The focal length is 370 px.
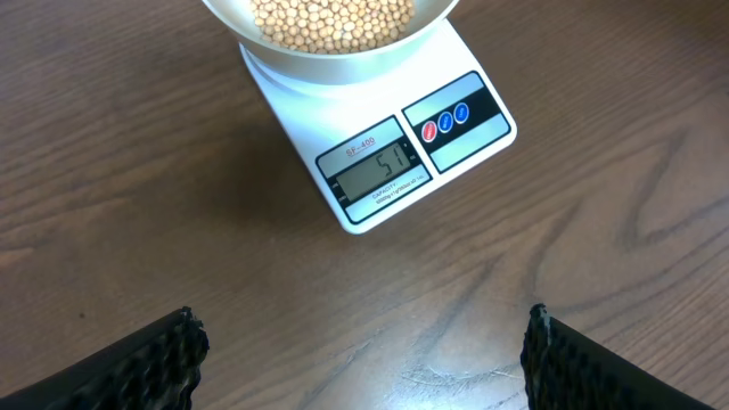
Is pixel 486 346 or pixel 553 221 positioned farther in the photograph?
pixel 553 221

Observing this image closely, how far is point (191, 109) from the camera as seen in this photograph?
0.945ft

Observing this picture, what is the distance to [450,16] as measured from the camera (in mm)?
316

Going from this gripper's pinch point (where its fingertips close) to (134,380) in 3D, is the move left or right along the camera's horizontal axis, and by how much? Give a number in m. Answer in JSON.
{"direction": "left", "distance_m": 0.047}

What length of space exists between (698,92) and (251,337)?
0.416 metres

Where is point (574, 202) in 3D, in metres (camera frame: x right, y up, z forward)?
(0.163, 0.003, 0.290)

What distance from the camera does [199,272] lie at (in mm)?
265

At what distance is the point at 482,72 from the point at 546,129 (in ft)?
0.238

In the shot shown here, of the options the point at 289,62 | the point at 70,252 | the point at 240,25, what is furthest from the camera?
the point at 70,252

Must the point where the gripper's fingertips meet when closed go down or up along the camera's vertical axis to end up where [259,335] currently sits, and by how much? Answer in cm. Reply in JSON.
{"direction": "down", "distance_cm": 5.7}

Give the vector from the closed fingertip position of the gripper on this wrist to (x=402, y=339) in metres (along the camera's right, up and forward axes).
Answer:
(0.026, -0.062, 0.169)

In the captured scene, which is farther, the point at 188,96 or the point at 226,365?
the point at 188,96

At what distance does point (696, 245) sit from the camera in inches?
11.35

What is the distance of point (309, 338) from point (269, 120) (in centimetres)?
16.7

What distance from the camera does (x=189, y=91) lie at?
0.291 metres

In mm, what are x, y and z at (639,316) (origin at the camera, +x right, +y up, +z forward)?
(205, -83, 275)

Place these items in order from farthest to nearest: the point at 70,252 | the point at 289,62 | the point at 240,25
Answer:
the point at 70,252, the point at 240,25, the point at 289,62

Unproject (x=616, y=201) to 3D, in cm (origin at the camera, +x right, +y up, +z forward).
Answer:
(19.8, 0.4, 29.2)

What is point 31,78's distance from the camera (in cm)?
28.6

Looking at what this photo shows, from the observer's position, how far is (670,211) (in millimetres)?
293

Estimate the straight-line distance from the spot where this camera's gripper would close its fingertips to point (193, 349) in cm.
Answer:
4.5

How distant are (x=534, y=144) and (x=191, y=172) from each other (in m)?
0.270

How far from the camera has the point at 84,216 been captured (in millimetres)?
268

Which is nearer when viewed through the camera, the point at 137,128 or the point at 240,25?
the point at 240,25

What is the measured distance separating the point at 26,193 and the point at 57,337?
10.8 cm

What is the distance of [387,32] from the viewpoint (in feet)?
0.838

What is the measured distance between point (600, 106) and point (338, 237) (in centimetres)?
24.4
